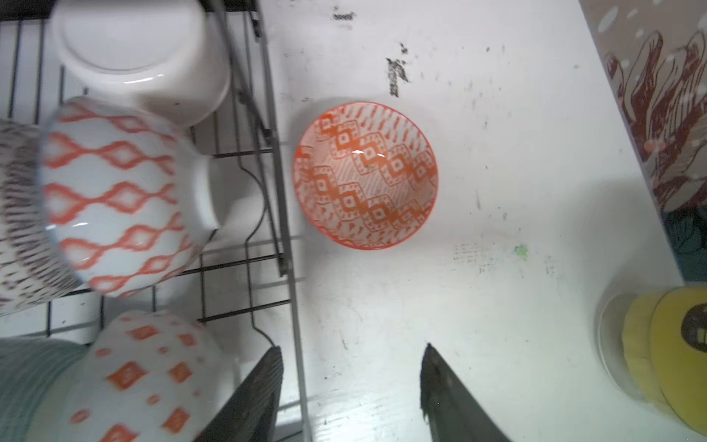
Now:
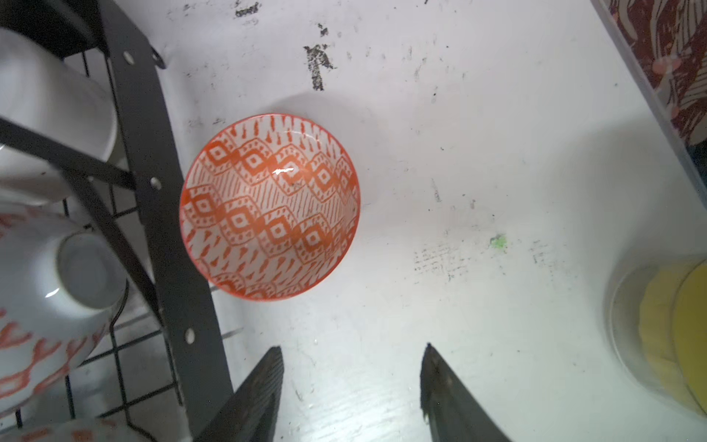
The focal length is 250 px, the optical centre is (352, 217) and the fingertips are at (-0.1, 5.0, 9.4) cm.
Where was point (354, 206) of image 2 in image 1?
[432, 191]
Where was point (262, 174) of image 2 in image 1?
[345, 152]
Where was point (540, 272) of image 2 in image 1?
[550, 281]
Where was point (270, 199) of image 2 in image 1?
[346, 174]
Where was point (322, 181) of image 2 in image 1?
[393, 169]
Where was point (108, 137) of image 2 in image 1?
[222, 89]
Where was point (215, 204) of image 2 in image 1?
[310, 165]
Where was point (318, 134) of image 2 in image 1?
[409, 128]
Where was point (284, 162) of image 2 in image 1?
[365, 146]
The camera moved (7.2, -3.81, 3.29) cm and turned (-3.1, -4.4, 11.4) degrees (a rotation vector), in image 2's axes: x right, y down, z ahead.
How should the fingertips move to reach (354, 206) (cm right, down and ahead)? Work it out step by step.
In image 1: (432, 191)
Lens distortion: small
With the camera's turn undone = (432, 191) rotated by (3.1, 4.4, -11.4) degrees = (446, 159)
Parallax in x = 446 - 354 = 92 px
Pixels from centre = 446 - 352 = 94 px
Depth = (focal length * move right - pixels from centre * move ahead) / parallax = (250 * 7.2 - 94 * 3.29) / 92 = (1800 - 309.26) / 92 = 1490.74 / 92 = 16.2 cm
Right of the camera = (x - centre x) * depth / focal length = (354 - 352) * 16.2 / 250 = 0.1 cm
Down from the camera = (y - centre y) * depth / focal length = (206 - 217) * 16.2 / 250 = -0.7 cm
From the fingertips = (right, down, depth) - fingertips = (0.1, -0.7, 16.2) - (-0.1, 5.0, 9.4) = (0.2, -5.7, 6.8) cm
Would the fingertips close on that exact spot? no
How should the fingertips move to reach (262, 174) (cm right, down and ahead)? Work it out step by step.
In image 1: (345, 152)
Lens distortion: small
With the camera's turn undone = (345, 152) rotated by (3.1, 4.4, -11.4) degrees = (350, 138)
Parallax in x = 350 - 262 = 88 px
Pixels from centre = 350 - 352 = -2 px
Depth = (focal length * move right - pixels from centre * move ahead) / parallax = (250 * 7.2 - (-2) * 3.29) / 88 = (1800 - (-6.58)) / 88 = 1806.58 / 88 = 20.5 cm
Right of the camera: about -7.4 cm
Down from the camera: about -3.3 cm
From the fingertips = (right, down, depth) - fingertips = (-7.4, -3.3, 20.5) - (-0.1, 5.0, 9.4) = (-7.3, -8.3, 11.1) cm
Would the fingertips close on that exact spot? no
